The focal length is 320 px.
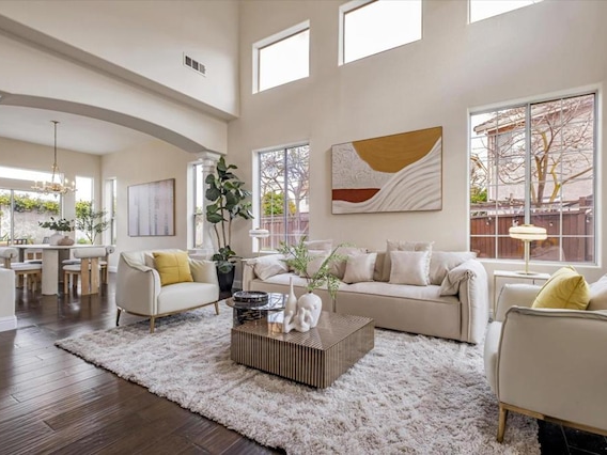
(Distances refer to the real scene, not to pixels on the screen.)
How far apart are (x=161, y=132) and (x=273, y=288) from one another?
314cm

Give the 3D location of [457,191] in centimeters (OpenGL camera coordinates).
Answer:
(189, 44, -389)

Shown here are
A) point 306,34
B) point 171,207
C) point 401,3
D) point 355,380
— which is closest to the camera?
point 355,380

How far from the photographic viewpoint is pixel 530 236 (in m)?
3.14

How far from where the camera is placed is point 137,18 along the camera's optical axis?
14.3 feet

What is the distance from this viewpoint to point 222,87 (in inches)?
223

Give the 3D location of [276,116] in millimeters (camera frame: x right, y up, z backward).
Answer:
(-453, 1873, -5489)

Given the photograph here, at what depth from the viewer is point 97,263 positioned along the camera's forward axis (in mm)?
5528

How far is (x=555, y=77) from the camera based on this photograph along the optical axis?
11.1 ft

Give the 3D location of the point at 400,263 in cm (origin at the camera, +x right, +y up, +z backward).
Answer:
(109, -40, -358)

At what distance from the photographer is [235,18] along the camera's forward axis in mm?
5950

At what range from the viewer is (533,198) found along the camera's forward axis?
361 centimetres

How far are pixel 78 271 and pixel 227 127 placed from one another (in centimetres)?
354

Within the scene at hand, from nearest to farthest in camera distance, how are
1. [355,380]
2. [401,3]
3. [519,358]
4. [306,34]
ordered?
[519,358] < [355,380] < [401,3] < [306,34]

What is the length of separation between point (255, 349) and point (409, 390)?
3.50 feet

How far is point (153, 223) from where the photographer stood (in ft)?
25.5

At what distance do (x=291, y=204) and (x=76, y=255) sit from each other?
3.46 meters

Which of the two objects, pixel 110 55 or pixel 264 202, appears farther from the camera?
pixel 264 202

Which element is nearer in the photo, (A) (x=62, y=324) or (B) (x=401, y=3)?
(A) (x=62, y=324)

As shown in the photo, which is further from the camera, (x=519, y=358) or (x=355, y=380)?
(x=355, y=380)

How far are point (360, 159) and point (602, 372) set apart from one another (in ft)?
12.0

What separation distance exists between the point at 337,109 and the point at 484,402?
4.11m

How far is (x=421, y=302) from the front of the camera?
307 cm
